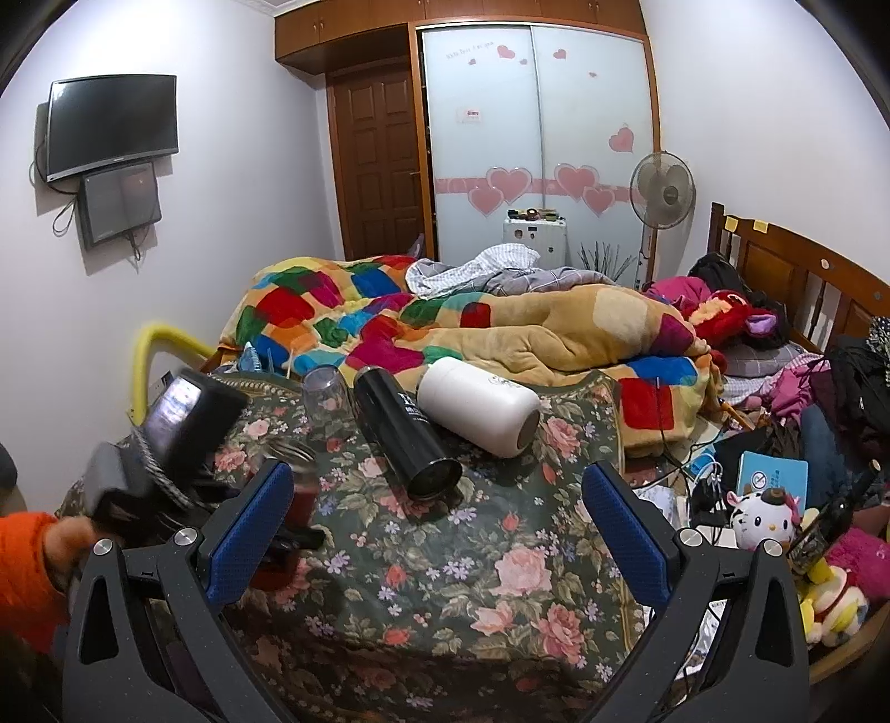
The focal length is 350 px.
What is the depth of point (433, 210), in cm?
209.7
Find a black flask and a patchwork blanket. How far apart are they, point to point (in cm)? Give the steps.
Black flask: at (421, 462), depth ≈ 32.4 cm
Patchwork blanket: at (304, 312), depth ≈ 91.7 cm
Offset in the image plane ≈ 43.2 cm
Depth offset = 91.7 − 32.4 = 59.3 cm
Straight-line distance = √(offset in the image plane² + depth offset²) = √(43.2² + 59.3²) = 73.4 cm
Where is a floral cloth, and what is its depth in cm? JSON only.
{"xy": [486, 603], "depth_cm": 24.9}
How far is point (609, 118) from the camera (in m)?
1.53
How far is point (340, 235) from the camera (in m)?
2.93
